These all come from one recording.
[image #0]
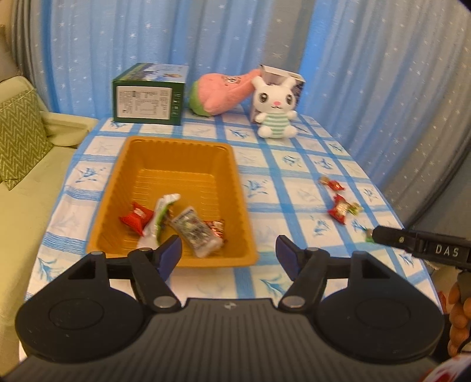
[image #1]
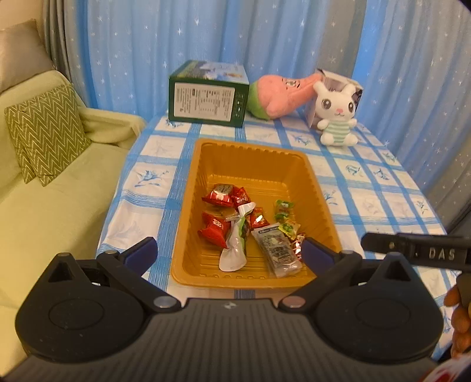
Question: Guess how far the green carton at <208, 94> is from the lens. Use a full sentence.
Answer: Along the camera's viewing axis, the green carton at <208, 94> is 51.7 cm out.

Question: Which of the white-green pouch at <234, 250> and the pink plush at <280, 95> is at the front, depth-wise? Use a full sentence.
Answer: Of the white-green pouch at <234, 250> and the pink plush at <280, 95>, the one in front from the camera's view is the white-green pouch.

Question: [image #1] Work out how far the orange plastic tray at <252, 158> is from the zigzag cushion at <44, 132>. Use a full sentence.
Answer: A string stretched from the orange plastic tray at <252, 158> to the zigzag cushion at <44, 132> would measure 93.2 cm.

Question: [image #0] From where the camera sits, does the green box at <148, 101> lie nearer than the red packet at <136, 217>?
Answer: no

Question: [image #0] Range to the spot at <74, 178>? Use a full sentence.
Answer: The distance between the lens and the spot at <74, 178> is 36.4 cm.

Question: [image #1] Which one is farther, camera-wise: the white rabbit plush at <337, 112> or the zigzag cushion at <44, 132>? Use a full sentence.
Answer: Between the white rabbit plush at <337, 112> and the zigzag cushion at <44, 132>, the more distant from the lens is the zigzag cushion.

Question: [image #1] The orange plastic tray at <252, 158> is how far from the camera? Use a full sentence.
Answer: The distance from the camera to the orange plastic tray at <252, 158> is 41.2 cm.

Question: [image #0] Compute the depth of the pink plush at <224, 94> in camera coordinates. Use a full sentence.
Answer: The distance between the lens and the pink plush at <224, 94> is 61.3 cm.

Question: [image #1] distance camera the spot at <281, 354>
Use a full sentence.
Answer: The distance from the camera to the spot at <281, 354> is 4.0 cm.

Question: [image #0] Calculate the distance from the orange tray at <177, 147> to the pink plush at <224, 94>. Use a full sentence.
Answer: The actual distance between the orange tray at <177, 147> and the pink plush at <224, 94> is close to 28.5 cm.

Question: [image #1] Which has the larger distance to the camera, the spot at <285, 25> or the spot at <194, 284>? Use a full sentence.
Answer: Of the spot at <285, 25> and the spot at <194, 284>, the one sitting further away is the spot at <285, 25>.

